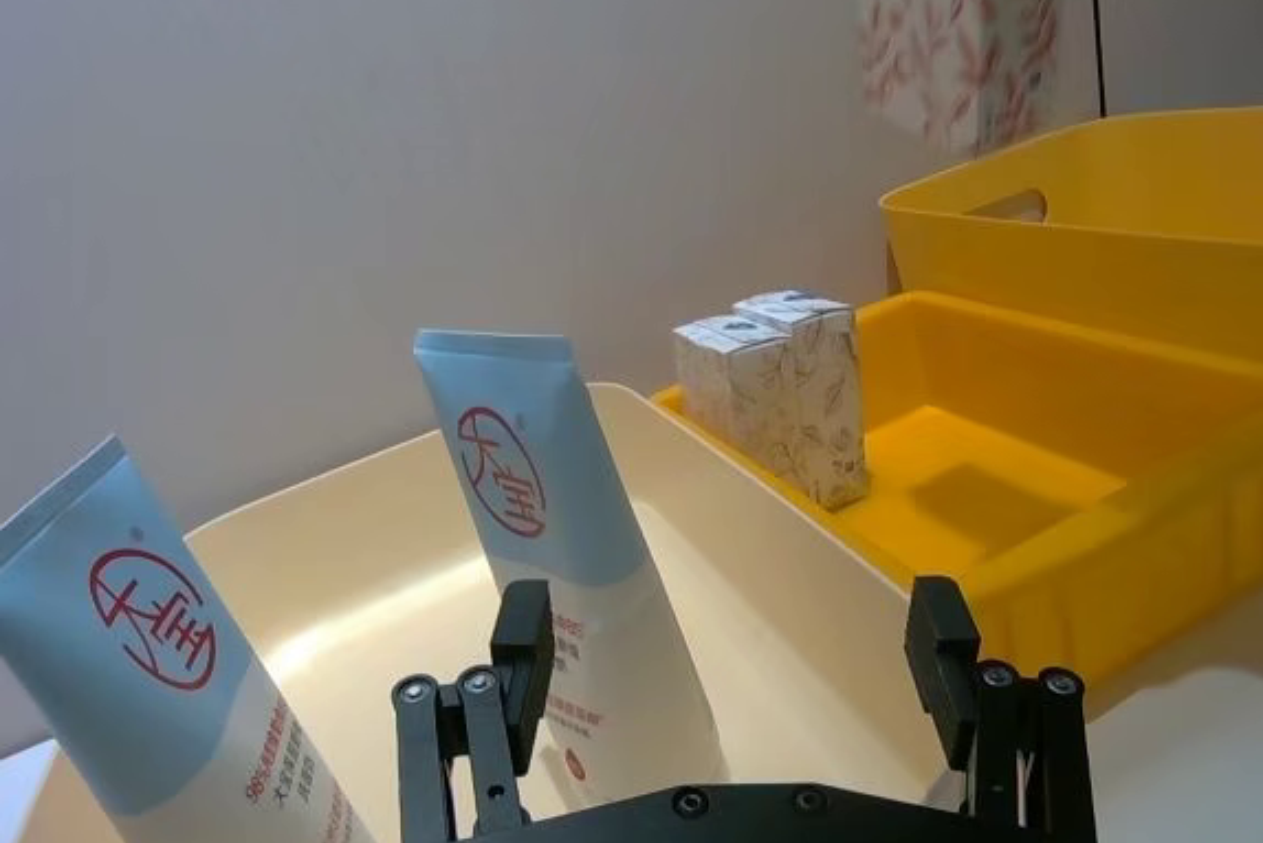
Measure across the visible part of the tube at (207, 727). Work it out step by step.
Physical size: about 4.7 cm
Endpoints: (97, 799), (272, 685)
Size in pixels = sqrt((272 - 97)^2 + (799 - 685)^2) = 209 px
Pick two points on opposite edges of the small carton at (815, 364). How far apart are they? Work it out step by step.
Physical size: about 10.6 cm
Endpoints: (787, 291), (864, 492)
Size in pixels = sqrt((864 - 787)^2 + (492 - 291)^2) = 215 px
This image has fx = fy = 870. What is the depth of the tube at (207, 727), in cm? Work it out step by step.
Distance = focal length * physical size / size in pixels = 870 * 4.7 / 209 = 19.6 cm
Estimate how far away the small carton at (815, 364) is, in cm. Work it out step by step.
Distance = focal length * physical size / size in pixels = 870 * 10.6 / 215 = 42.9 cm
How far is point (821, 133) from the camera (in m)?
0.500
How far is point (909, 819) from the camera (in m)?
0.117
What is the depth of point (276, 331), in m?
0.421
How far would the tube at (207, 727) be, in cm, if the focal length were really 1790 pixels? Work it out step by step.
Distance = focal length * physical size / size in pixels = 1790 * 4.7 / 209 = 40.3 cm
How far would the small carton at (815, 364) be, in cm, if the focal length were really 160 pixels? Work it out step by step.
Distance = focal length * physical size / size in pixels = 160 * 10.6 / 215 = 7.9 cm
